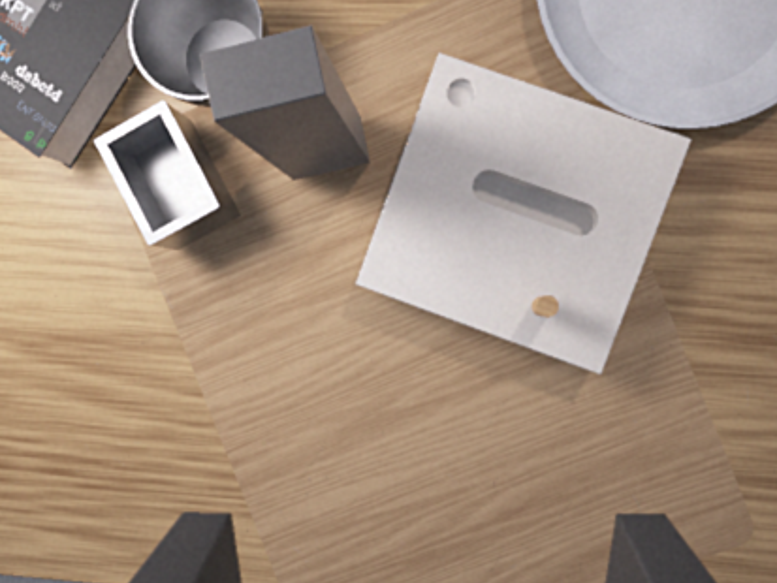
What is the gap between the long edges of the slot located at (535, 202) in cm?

2.2

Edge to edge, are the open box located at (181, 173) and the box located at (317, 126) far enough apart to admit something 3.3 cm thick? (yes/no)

Yes.

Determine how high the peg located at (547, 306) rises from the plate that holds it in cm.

2.5

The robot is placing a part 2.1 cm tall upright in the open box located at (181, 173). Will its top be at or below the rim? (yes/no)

Yes.

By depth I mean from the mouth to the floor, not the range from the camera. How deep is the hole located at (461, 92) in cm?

0.5

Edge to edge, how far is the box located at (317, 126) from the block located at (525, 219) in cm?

2.5

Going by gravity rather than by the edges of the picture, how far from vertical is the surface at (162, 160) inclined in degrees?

90

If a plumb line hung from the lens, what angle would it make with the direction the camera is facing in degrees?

8

